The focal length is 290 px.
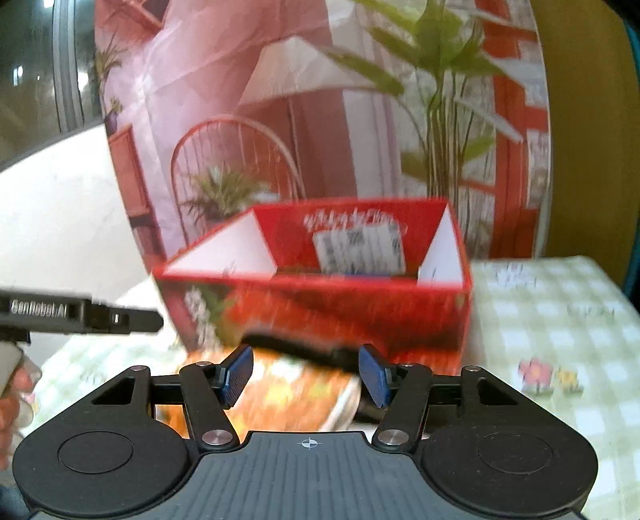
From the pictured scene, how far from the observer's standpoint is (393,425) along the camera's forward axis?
0.199 ft

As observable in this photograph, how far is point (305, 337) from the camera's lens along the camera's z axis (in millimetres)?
250

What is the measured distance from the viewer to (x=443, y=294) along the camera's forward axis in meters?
0.18

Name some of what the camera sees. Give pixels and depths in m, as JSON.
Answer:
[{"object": "orange flowered soft pack", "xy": [288, 392], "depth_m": 0.232}, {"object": "red cardboard box", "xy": [320, 303], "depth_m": 0.225}]

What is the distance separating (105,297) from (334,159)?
1.08 meters

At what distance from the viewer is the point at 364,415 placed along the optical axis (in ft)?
0.79

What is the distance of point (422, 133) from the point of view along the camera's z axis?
47.6cm

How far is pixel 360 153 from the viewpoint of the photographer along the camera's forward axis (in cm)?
53.6

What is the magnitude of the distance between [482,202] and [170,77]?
799mm

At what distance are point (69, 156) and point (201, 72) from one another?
0.74 m

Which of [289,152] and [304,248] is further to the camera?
[289,152]

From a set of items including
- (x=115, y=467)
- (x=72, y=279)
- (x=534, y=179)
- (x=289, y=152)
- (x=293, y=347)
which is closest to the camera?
(x=115, y=467)

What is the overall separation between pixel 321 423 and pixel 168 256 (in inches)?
34.94

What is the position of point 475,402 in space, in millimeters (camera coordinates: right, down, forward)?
(45, 32, 65)

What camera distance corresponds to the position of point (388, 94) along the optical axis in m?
0.45

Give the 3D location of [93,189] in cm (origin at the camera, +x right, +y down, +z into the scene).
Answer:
(-84.2, -36.3, 93.8)

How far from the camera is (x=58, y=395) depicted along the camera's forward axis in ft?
1.03

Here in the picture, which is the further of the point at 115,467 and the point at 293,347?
the point at 293,347
